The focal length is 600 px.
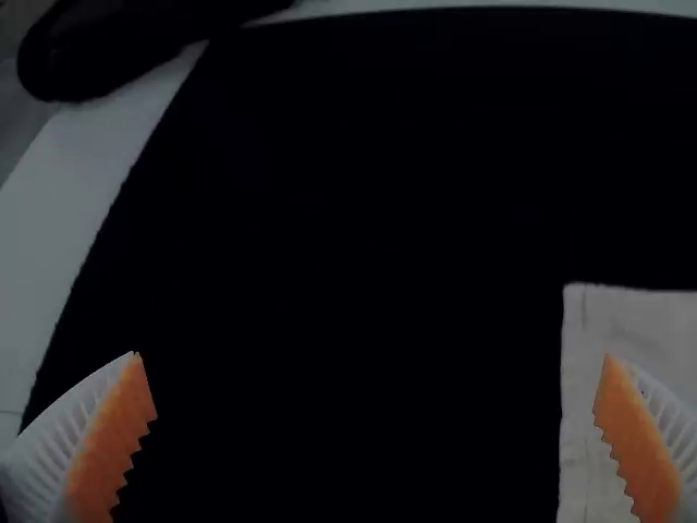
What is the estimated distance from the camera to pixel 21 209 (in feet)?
1.646

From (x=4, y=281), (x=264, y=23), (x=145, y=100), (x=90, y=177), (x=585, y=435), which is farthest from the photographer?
(x=264, y=23)

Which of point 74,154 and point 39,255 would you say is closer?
point 39,255

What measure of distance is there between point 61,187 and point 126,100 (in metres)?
0.163

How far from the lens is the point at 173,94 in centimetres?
61.2

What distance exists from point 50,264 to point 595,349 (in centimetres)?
41.6

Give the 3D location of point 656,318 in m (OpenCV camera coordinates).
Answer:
(0.156, 0.026, 0.306)

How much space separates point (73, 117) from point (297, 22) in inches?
11.96

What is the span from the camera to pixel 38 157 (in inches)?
22.48

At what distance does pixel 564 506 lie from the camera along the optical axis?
0.797 feet

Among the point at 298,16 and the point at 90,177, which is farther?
the point at 298,16

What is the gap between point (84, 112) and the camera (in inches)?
24.71

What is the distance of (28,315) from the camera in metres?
0.395

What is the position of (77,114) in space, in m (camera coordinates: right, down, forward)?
(-0.372, -0.194, 0.627)

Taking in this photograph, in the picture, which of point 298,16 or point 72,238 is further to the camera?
point 298,16

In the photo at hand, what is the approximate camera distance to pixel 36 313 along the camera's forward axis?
39.6 cm

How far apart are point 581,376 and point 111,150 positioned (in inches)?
19.19

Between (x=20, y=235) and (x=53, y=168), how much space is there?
0.106m

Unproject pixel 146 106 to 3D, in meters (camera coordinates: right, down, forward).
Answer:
(-0.261, -0.185, 0.601)

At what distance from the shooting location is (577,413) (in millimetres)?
273

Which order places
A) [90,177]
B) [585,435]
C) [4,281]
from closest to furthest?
[585,435] < [4,281] < [90,177]

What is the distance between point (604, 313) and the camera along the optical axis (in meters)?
0.312

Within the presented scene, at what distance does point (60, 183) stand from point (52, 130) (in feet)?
0.489
